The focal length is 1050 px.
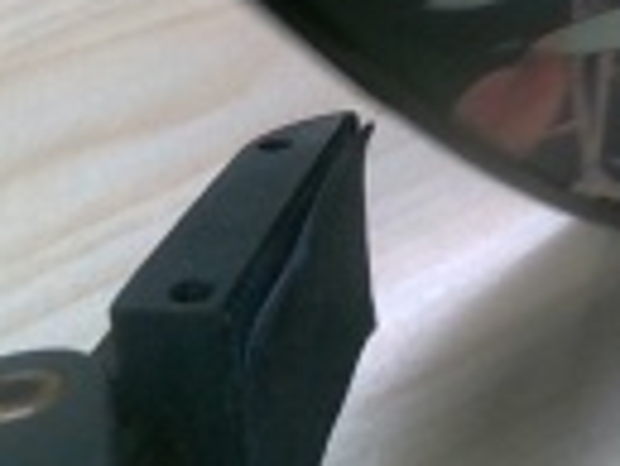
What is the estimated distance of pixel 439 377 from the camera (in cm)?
13.3

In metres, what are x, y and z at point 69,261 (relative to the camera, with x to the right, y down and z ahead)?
(-0.030, 0.003, 0.146)

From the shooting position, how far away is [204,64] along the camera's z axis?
6.19 inches

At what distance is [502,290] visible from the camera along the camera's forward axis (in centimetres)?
13.6

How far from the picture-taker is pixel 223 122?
15.3 centimetres

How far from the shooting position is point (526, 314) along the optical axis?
0.135 metres

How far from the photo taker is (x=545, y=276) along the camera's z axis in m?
0.136

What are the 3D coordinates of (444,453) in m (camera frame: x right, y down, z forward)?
(0.017, 0.027, 0.129)

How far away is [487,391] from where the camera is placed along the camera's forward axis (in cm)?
13.1

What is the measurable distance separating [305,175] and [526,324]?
0.055 m

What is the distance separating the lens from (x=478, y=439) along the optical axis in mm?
129

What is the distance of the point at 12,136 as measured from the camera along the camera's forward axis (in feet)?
0.511

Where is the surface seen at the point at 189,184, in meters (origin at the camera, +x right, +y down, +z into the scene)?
(-0.015, -0.007, 0.149)
